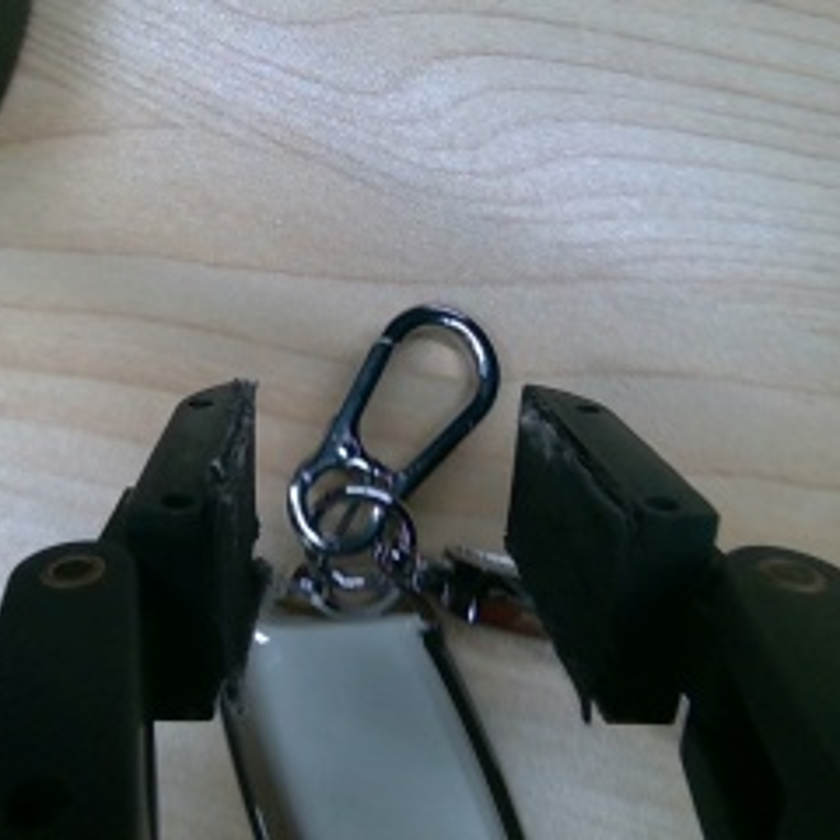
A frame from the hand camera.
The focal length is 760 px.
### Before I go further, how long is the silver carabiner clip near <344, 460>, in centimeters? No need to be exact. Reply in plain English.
Based on the photo, the length of the silver carabiner clip near <344, 460> is estimated at 5 centimetres.

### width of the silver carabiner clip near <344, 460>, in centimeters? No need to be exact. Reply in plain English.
Measured across, the silver carabiner clip near <344, 460> comes to 2 centimetres.

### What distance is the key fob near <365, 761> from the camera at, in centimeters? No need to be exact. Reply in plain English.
Along the camera's viewing axis, the key fob near <365, 761> is 12 centimetres out.

